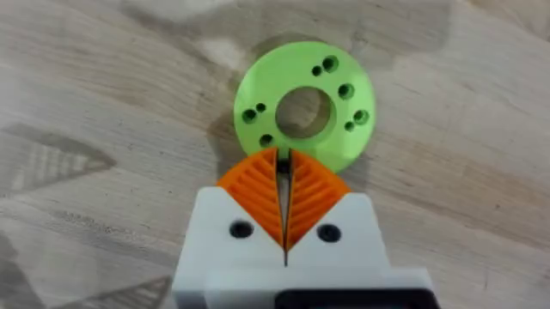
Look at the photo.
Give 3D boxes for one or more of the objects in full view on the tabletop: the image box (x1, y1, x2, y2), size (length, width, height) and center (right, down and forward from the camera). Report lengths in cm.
1. green plastic ring: [234, 42, 376, 172], [8.8, 7.4, 1.9], [2.1, -3.3, 20.2] cm

